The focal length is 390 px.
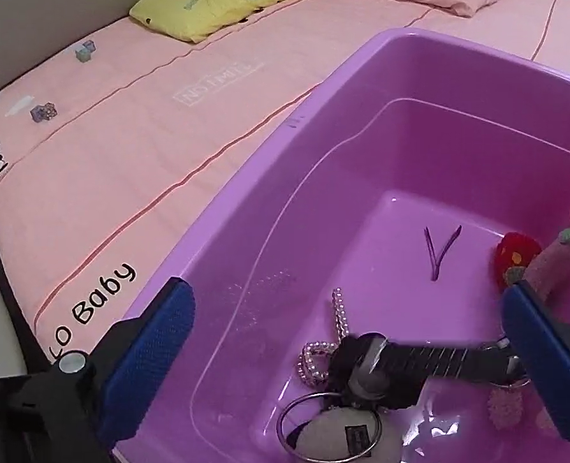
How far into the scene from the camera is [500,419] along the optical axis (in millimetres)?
258

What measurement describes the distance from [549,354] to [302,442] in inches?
8.47

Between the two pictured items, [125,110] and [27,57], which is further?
[27,57]

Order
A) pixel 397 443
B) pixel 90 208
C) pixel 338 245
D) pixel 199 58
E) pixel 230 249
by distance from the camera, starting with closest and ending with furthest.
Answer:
pixel 230 249 < pixel 397 443 < pixel 338 245 < pixel 90 208 < pixel 199 58

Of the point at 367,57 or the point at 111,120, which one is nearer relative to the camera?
the point at 367,57

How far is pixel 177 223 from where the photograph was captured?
0.42 metres

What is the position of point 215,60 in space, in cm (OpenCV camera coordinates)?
(-12.6, -28.5, 61.7)

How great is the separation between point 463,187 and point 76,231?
437 millimetres

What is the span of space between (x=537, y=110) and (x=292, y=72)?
401 millimetres

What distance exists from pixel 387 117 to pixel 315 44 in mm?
379

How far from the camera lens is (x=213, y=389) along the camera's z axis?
214 mm

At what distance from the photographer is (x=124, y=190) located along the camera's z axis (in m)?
0.45

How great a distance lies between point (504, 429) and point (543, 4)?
106.4 centimetres

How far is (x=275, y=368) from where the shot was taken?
0.29 meters

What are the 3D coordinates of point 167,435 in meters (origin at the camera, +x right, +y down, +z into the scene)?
(-0.055, 0.091, 0.152)

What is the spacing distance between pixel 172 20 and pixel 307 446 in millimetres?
742

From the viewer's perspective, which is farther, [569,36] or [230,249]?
[569,36]

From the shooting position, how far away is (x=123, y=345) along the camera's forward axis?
0.08 metres

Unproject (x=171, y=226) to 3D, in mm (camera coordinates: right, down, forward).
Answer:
(-124, -3, 415)

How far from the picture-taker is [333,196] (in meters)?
0.30

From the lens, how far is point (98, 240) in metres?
0.41

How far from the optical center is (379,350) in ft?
0.82

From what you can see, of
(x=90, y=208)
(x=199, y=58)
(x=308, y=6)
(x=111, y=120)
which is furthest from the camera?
(x=308, y=6)
